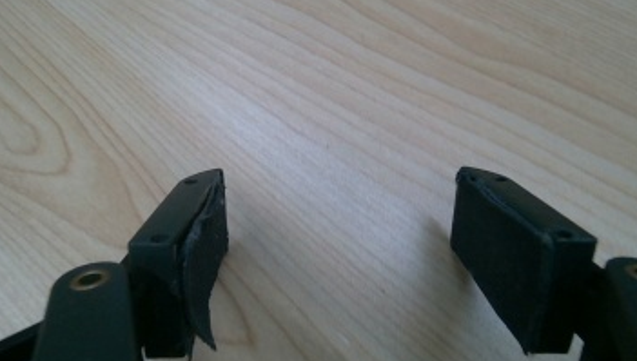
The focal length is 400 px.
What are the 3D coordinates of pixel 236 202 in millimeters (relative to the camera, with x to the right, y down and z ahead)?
(-25, 7, 119)

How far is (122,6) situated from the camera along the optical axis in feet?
0.503

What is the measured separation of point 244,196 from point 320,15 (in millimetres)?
81

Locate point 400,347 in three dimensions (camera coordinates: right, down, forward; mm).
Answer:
(21, 43, 104)

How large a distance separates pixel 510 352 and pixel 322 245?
2.22 inches

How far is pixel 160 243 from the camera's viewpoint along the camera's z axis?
6.4 centimetres

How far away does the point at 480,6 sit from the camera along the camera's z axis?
158mm

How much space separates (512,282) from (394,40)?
10.3cm

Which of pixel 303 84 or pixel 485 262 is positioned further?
pixel 303 84

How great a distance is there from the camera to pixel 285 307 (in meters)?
0.107

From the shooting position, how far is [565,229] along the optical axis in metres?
0.068

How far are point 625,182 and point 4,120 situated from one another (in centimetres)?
20.4

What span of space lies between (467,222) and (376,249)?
31 millimetres

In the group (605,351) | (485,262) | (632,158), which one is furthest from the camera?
(632,158)

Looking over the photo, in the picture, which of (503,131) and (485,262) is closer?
(485,262)

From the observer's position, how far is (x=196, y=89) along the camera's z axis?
0.136 meters

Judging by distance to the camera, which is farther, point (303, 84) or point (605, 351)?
point (303, 84)

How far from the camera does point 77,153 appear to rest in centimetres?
12.4

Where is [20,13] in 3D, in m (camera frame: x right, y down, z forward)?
(-0.119, -0.067, 0.151)

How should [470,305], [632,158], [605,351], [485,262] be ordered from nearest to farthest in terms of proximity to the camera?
[605,351]
[485,262]
[470,305]
[632,158]

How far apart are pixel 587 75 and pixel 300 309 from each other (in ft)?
0.432

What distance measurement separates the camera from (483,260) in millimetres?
85

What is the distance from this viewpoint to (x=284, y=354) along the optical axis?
0.102 m
